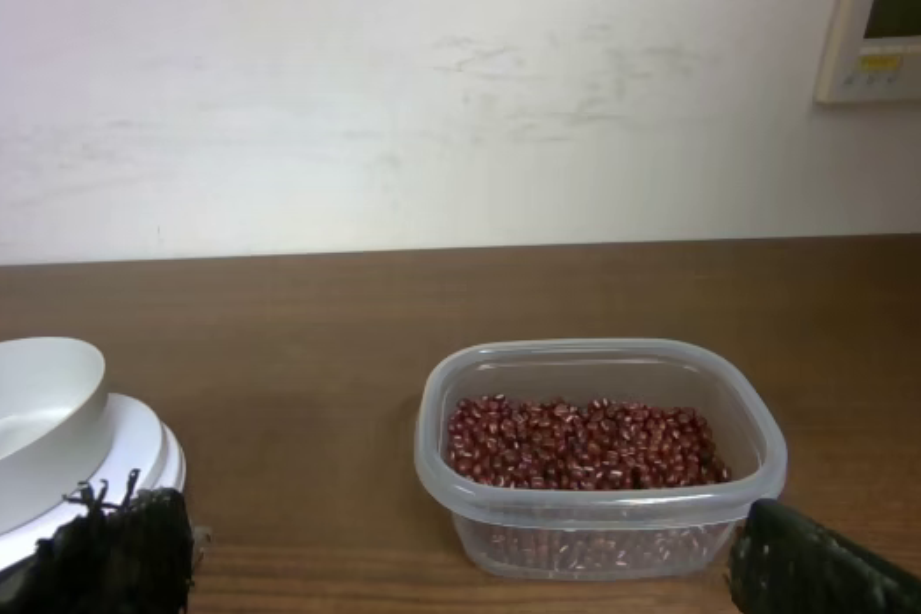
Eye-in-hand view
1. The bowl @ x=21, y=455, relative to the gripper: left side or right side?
left
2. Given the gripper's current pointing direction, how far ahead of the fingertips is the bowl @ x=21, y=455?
4.9 inches
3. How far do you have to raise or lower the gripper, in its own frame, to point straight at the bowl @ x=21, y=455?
3.4 inches down
